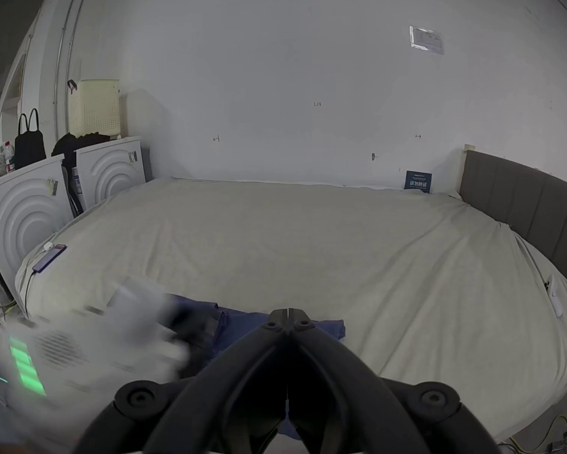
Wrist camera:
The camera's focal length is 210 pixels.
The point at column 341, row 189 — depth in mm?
about 1070 mm
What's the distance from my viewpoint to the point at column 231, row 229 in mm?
about 644 mm
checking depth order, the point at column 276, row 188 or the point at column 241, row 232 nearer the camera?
the point at column 241, row 232
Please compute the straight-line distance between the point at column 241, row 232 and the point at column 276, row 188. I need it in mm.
about 487 mm
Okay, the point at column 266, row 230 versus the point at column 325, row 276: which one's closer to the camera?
the point at column 325, row 276
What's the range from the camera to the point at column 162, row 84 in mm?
about 1156 mm
